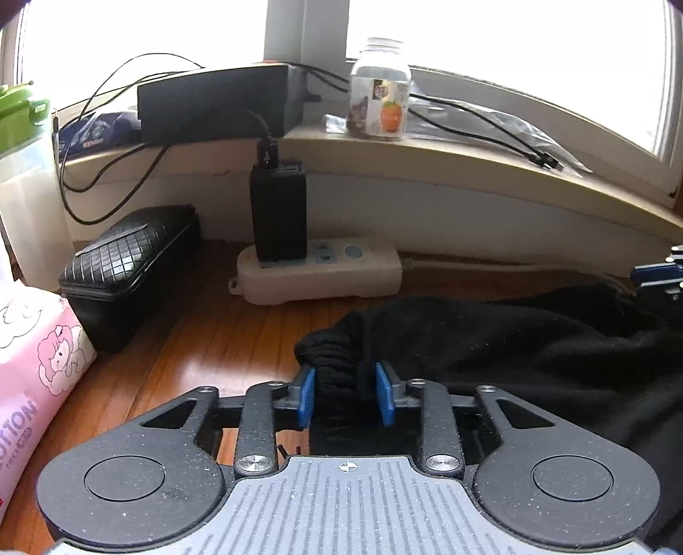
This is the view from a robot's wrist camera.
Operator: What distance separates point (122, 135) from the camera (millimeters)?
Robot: 225 mm
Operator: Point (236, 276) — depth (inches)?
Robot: 10.3 in
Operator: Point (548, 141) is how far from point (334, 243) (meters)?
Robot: 0.260 m
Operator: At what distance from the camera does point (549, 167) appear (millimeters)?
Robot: 254 mm
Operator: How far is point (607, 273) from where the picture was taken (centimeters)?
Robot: 32.7 cm
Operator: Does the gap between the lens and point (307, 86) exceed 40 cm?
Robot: no
